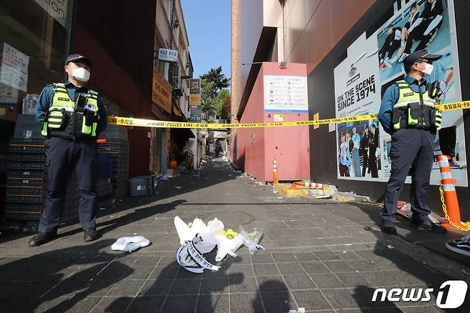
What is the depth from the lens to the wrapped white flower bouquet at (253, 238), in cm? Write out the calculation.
Edge pixels: (254, 228), (254, 254)
Real span across the line of sight ≈ 29.1 cm
Span in the image = 254 - 228 = 26 px
Focal length ≈ 230 px
Depth = focal length * real span / span in the image = 230 * 29.1 / 26 = 257.4 cm
